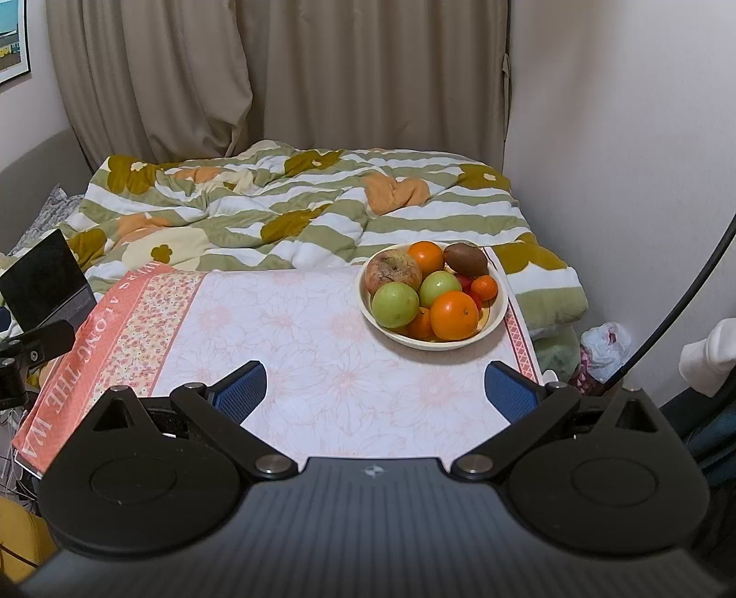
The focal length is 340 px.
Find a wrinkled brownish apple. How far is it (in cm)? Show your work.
Location: (392, 264)
Endpoints: (365, 273), (420, 269)
Apparent size = sqrt((420 - 365)^2 + (273 - 269)^2) = 55 px
Actual size: about 6.8 cm
Distance from the camera = focal length * actual size / apparent size = 340 * 6.8 / 55 = 42.0 cm
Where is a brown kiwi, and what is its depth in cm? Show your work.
Location: (463, 258)
Endpoints: (465, 244), (465, 275)
Apparent size = 275 - 244 = 31 px
Actual size: about 4.2 cm
Distance from the camera = focal length * actual size / apparent size = 340 * 4.2 / 31 = 46.1 cm
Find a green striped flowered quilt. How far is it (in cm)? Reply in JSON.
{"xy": [272, 206], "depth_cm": 105.1}
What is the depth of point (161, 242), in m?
0.847
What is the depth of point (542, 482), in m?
0.047
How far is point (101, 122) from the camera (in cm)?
116.3
